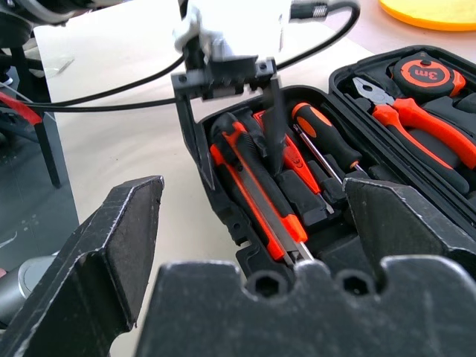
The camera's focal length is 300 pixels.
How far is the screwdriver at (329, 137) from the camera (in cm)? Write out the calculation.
Actual span ≈ 2.2 cm
Edges: (319, 147), (337, 130)
Span in the image = sqrt((337 - 319)^2 + (147 - 130)^2) = 25 px
Distance from the camera = focal length * actual span / span in the image = 300 * 2.2 / 25 = 26.4 cm
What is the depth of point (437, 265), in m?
0.051
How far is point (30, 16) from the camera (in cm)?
26.1
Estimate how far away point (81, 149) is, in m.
0.312
